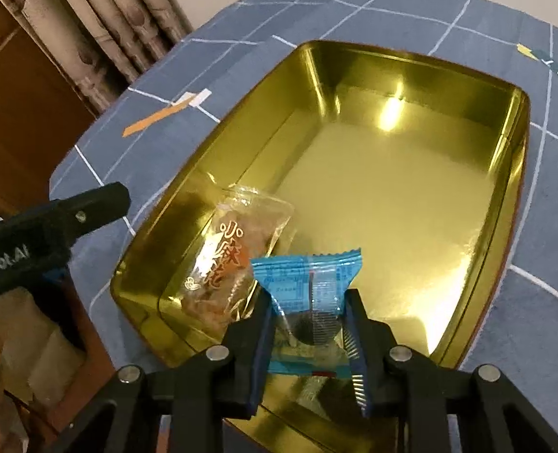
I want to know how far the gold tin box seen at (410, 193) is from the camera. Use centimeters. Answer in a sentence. The estimated depth of the gold tin box seen at (410, 193) from the camera is 17.1 cm.
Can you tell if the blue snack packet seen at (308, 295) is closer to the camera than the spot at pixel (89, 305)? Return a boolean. true
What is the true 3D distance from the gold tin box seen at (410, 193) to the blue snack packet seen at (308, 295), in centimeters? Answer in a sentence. The segment joining the gold tin box seen at (410, 193) and the blue snack packet seen at (308, 295) has a length of 10.4 cm.
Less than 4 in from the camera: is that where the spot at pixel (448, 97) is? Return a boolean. false
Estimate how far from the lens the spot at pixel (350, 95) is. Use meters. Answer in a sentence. The distance between the lens and the spot at pixel (350, 95) is 0.224 m.
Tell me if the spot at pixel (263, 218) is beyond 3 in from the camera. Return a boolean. true
